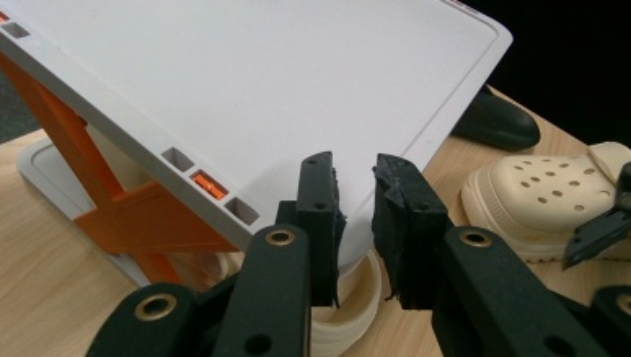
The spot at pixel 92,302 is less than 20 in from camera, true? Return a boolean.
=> true
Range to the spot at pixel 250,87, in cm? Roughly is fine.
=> 14 cm
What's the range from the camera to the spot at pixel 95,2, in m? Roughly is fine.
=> 0.15 m
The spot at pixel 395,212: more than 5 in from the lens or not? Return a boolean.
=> false
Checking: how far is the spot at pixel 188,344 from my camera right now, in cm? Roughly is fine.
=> 6 cm
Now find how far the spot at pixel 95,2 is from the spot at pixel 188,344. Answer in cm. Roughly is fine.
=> 16 cm
